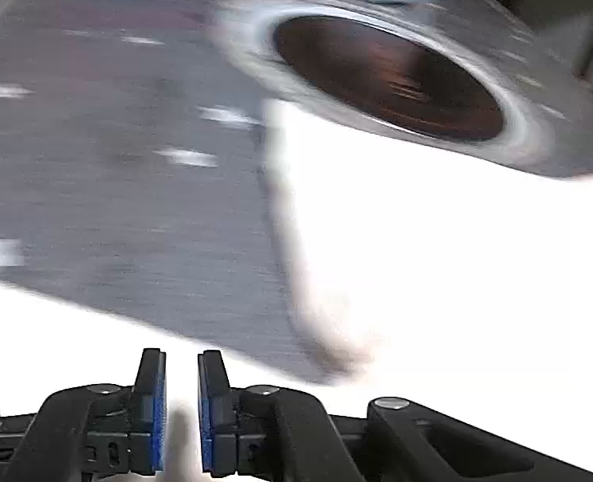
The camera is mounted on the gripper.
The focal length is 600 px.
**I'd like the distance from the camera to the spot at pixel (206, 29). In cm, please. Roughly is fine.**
46 centimeters.

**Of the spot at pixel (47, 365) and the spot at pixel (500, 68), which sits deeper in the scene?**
The spot at pixel (500, 68).

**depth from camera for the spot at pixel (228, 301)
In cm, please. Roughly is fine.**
24 centimeters.

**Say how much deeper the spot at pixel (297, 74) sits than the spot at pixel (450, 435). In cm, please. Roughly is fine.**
36 centimeters.

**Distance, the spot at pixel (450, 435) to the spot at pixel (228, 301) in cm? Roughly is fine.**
16 centimeters.

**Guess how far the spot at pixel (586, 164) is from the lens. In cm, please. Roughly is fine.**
49 centimeters.

